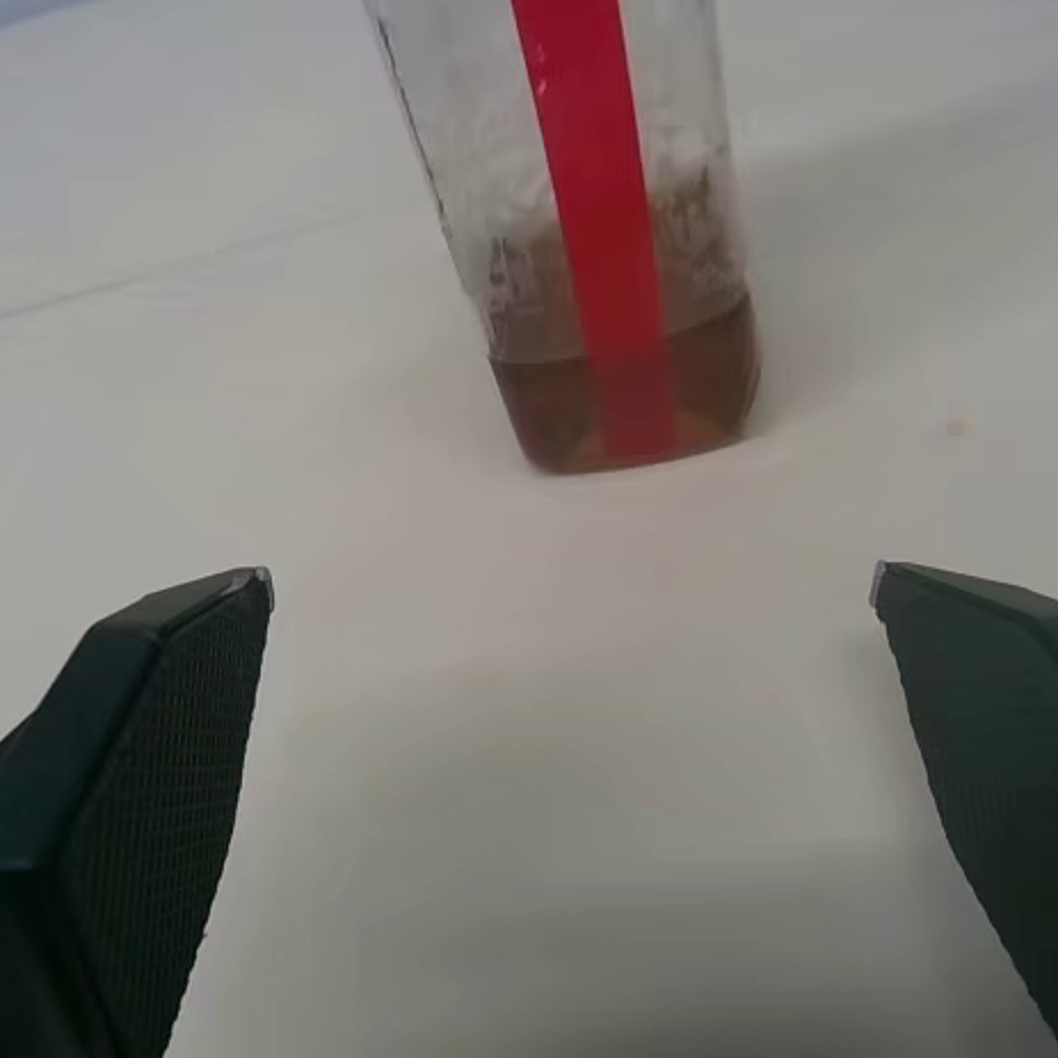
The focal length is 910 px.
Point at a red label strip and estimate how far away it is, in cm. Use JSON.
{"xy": [565, 1], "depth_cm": 11.7}
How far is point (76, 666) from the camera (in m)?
0.071
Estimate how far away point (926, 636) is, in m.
0.091
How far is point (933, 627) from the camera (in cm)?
8.9
